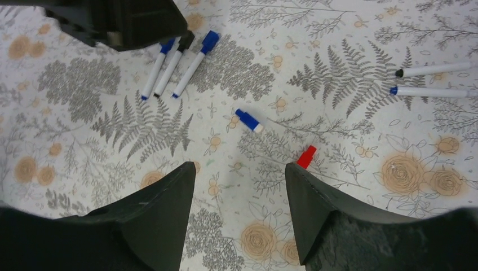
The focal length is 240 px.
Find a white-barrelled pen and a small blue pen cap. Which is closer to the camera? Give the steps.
White-barrelled pen: at (397, 90), depth ≈ 26.8 cm
Small blue pen cap: at (211, 39), depth ≈ 32.8 cm
Depths: 26.8 < 32.8
Closer: white-barrelled pen
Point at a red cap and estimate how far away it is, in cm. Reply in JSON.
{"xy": [306, 158], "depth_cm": 27.1}
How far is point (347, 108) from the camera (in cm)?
28.4
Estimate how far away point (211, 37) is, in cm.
32.8
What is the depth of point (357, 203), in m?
0.086
